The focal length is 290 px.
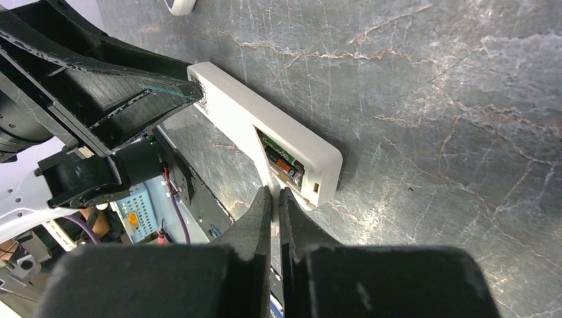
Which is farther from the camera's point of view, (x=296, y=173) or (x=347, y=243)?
(x=347, y=243)

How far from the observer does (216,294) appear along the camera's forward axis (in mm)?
31

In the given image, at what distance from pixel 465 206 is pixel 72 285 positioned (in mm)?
124

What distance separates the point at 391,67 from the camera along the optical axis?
0.113 metres

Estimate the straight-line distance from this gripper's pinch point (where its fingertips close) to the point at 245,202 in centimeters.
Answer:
13.8

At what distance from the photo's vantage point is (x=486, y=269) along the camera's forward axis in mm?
113

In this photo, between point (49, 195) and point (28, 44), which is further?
point (49, 195)

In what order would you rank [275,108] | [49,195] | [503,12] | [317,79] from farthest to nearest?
[49,195]
[275,108]
[317,79]
[503,12]

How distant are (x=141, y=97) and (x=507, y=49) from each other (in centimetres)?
20.5

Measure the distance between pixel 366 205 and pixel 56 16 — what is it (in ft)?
0.824

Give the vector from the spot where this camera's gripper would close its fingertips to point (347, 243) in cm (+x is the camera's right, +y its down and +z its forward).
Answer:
(4.4, 3.5, 2.8)

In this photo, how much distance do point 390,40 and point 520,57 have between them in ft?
0.138

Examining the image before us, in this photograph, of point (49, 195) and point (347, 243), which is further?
point (49, 195)

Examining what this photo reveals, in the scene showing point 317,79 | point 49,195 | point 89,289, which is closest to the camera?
point 89,289

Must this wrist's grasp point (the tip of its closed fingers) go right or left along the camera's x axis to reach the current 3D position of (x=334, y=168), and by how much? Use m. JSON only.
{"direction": "right", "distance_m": 0.030}

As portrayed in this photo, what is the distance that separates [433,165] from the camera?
0.114 meters

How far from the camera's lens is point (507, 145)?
0.092 metres

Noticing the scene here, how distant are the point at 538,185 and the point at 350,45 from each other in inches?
3.34

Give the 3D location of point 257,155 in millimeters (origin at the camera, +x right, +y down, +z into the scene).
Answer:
(-13, -3, 175)

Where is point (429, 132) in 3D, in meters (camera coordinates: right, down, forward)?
(0.058, -0.011, 0.111)

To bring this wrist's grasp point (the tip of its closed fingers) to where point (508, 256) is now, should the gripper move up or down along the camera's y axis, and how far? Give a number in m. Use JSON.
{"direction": "down", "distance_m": 0.019}

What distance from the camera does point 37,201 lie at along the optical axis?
0.361m

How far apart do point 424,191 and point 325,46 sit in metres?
0.080

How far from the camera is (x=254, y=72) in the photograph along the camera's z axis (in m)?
0.190

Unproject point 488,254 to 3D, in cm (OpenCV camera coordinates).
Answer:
(8.1, 3.7, 11.0)

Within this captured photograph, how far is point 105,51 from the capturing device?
22.1cm

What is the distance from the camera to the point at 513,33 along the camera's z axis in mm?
81
